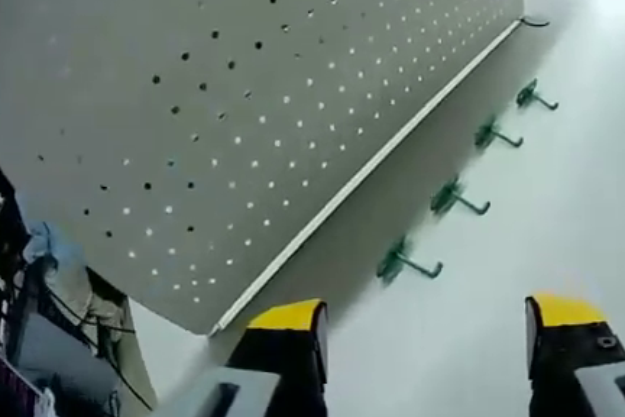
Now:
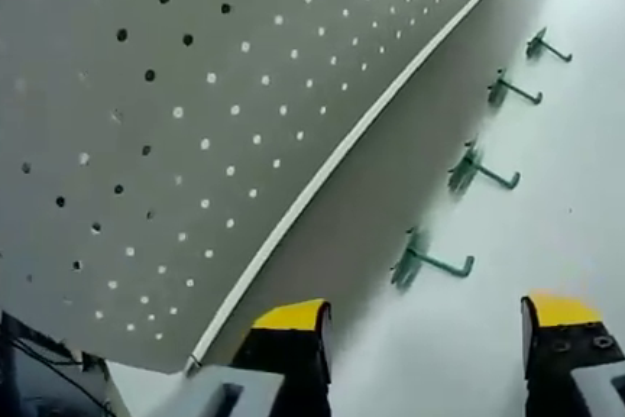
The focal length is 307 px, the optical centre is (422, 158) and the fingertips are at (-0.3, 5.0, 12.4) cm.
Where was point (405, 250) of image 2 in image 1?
[391, 253]
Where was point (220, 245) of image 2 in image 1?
[257, 238]
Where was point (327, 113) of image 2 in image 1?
[345, 151]
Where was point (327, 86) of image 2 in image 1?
[346, 129]
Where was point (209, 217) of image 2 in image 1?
[251, 215]
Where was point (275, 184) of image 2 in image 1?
[302, 200]
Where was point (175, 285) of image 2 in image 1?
[218, 262]
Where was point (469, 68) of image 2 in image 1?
[464, 119]
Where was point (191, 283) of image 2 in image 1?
[230, 262]
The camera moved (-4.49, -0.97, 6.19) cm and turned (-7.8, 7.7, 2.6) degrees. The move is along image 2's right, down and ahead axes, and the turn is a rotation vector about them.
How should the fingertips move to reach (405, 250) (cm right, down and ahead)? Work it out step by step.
In image 1: (391, 253)
Lens distortion: small
Without the rotation = (391, 253) rotated by (7.8, -7.7, -2.6) degrees = (354, 212)
Disparity in x = 354 - 405 = -51 px
Pixels from centre = 354 - 422 = -68 px
Depth = (focal length * move right - pixels from centre * move ahead) / disparity = (307 * (-4.49) - (-68) * 6.19) / (-51) = (-1378.43 - (-420.92)) / (-51) = -957.51 / (-51) = 18.8 cm
Right of the camera ≈ -1.1 cm
Down from the camera ≈ 5.8 cm
From the fingertips = (right, down, depth) - fingertips = (-1.1, 5.8, 18.8) - (-0.3, 5.0, 12.4) = (-0.8, 0.8, 6.4) cm
Between the fingers? no
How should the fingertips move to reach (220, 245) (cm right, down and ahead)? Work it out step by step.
In image 1: (257, 238)
Lens distortion: noticeable, but triangulation still works here
Without the rotation = (257, 238) rotated by (7.8, -7.7, -2.6) degrees = (208, 208)
Disparity in y = 208 - 245 = -37 px
Pixels from centre = 208 - 158 = 50 px
Depth = (focal length * move down - pixels from centre * move ahead) / disparity = (307 * (-0.97) - 50 * 6.19) / (-37) = (-297.79 - 309.5) / (-37) = -607.29 / (-37) = 16.4 cm
Right of the camera ≈ -13.3 cm
Down from the camera ≈ 5.7 cm
From the fingertips = (right, down, depth) - fingertips = (-13.3, 5.7, 16.4) - (-0.3, 5.0, 12.4) = (-13.0, 0.7, 4.0) cm
Between the fingers? no
